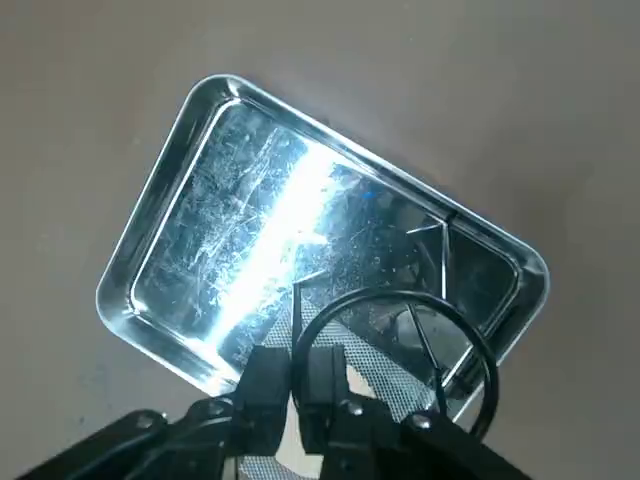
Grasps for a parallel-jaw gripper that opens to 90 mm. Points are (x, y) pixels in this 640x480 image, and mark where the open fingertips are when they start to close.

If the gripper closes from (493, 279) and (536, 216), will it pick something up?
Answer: No

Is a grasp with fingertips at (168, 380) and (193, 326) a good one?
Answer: Yes

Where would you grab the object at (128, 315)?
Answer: [[145, 151], [193, 198]]

